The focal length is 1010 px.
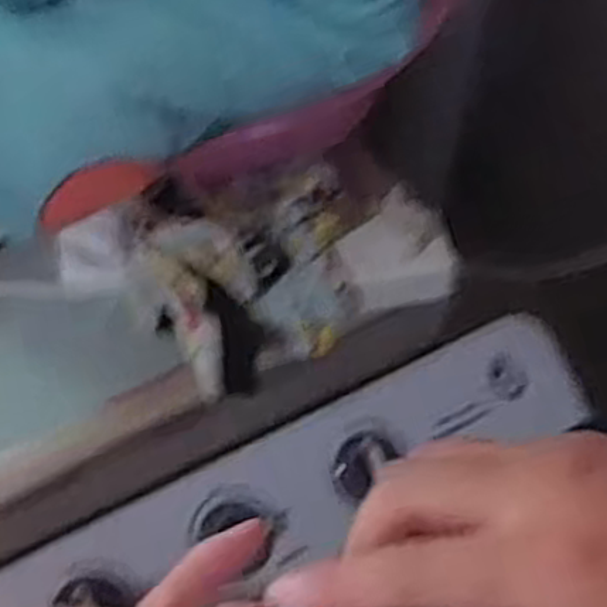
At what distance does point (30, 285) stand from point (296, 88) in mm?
260

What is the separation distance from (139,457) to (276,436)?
0.10 metres

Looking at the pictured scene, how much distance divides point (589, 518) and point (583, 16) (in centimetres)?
105.1

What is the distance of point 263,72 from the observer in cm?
56.2

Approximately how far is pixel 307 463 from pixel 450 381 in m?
0.13

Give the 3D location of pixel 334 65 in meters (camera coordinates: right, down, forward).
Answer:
(0.017, -0.135, 0.565)

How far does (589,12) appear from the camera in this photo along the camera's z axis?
3.913 feet

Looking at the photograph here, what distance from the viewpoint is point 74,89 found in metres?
0.53

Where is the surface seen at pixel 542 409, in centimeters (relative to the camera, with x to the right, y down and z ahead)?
(17.7, 7.8, 78.3)

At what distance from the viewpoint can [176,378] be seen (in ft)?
2.30

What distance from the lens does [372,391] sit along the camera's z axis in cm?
77.6

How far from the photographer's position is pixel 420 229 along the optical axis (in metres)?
0.69

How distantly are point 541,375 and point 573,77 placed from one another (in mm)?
588

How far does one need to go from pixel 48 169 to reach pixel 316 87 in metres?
0.16

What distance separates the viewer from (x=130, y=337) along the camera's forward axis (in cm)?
69.4

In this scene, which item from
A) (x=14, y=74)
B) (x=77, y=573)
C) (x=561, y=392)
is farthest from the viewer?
(x=561, y=392)

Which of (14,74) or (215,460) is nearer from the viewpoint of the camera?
(14,74)

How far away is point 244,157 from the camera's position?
0.69 m

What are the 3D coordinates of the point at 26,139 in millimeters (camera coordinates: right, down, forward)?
(-154, -91, 542)

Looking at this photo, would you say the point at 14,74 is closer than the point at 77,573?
Yes

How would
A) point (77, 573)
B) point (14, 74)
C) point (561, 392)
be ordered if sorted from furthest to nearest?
1. point (561, 392)
2. point (77, 573)
3. point (14, 74)

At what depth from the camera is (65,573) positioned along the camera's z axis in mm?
711
